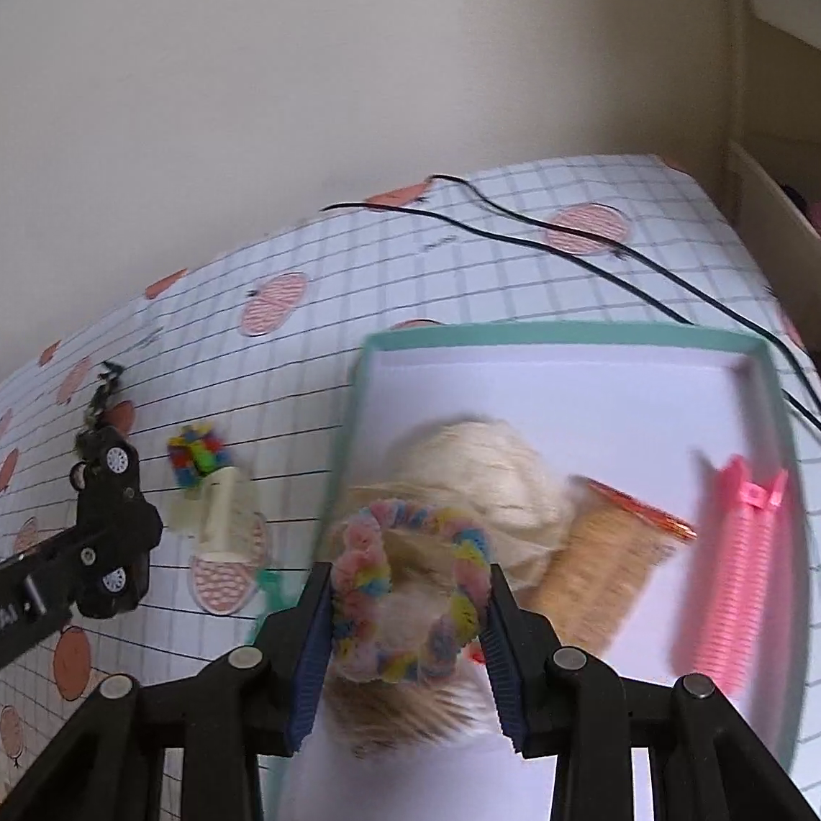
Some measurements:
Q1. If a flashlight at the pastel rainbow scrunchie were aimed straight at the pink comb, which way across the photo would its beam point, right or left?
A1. right

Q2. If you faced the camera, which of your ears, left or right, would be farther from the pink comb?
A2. right

